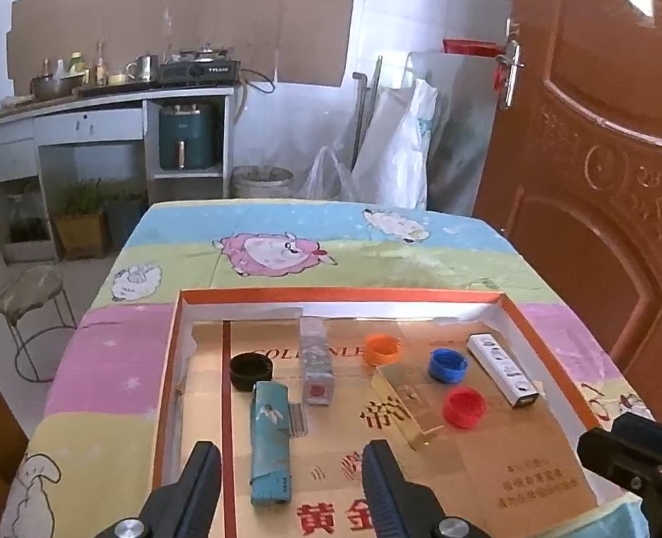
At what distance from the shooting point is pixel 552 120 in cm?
77.3

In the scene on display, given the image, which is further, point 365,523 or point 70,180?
point 70,180

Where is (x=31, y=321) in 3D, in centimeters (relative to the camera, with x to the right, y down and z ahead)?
(-111.9, 14.8, 120.7)

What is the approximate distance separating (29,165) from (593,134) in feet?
6.342

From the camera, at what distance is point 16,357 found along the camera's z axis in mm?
1047

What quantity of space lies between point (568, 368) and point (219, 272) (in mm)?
363

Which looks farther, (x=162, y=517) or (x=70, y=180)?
(x=70, y=180)

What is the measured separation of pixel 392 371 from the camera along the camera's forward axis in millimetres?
264

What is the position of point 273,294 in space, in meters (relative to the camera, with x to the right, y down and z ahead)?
(-0.047, 0.021, 0.324)

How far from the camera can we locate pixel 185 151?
1583 mm

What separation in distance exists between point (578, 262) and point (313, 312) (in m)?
0.647

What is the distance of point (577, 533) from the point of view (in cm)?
18.5

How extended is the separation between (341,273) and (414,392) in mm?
194

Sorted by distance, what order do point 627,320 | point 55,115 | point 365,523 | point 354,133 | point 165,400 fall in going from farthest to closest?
point 354,133 → point 55,115 → point 627,320 → point 165,400 → point 365,523

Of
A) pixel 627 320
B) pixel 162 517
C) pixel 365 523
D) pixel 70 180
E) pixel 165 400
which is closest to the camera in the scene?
pixel 162 517

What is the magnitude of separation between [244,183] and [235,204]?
1.244m

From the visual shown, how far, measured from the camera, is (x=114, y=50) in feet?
5.302

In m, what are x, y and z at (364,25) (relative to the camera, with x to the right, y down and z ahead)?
(0.195, -1.260, 1.799)

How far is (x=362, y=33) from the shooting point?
1.817 m

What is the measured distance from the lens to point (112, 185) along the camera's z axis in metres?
1.701

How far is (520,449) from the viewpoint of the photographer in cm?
24.3

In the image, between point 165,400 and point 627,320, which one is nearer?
point 165,400

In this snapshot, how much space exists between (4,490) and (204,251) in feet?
1.065
